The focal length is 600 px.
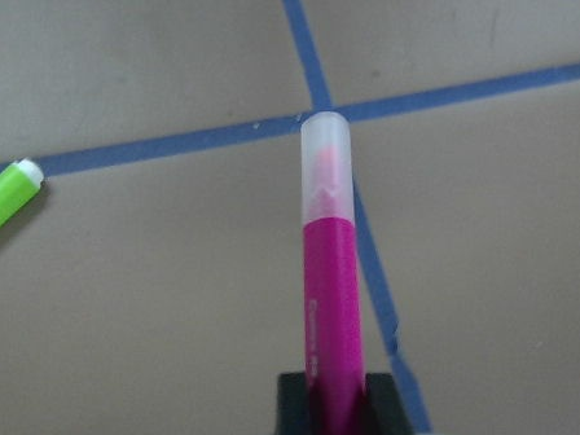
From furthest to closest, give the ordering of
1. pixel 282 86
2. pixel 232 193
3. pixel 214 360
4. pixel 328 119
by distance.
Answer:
1. pixel 282 86
2. pixel 232 193
3. pixel 214 360
4. pixel 328 119

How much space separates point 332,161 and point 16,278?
0.498 feet

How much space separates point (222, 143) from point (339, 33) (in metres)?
0.090

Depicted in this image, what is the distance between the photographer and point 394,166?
29.3cm

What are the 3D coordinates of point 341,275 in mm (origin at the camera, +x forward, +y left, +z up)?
(159, -13, -15)

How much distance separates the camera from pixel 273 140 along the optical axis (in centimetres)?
28.8

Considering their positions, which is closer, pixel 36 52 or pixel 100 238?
pixel 100 238

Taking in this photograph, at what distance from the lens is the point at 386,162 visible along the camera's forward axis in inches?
11.54

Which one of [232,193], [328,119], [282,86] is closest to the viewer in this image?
[328,119]

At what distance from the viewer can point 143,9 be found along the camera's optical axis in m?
0.299

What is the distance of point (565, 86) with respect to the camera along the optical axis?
324 mm

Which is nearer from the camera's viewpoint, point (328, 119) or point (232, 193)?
point (328, 119)

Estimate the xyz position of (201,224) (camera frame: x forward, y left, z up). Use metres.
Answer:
(0.269, 0.040, -0.003)

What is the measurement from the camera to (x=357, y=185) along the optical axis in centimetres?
28.7

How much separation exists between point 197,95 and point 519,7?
0.191m

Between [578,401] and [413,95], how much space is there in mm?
163

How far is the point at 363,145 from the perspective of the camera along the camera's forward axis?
29.4 cm

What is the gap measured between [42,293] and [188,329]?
0.203 ft

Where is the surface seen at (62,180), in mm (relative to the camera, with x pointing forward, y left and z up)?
(266, 100, 16)

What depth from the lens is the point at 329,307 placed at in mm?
154

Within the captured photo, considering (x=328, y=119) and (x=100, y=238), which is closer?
(x=328, y=119)

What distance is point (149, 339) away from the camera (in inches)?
9.88
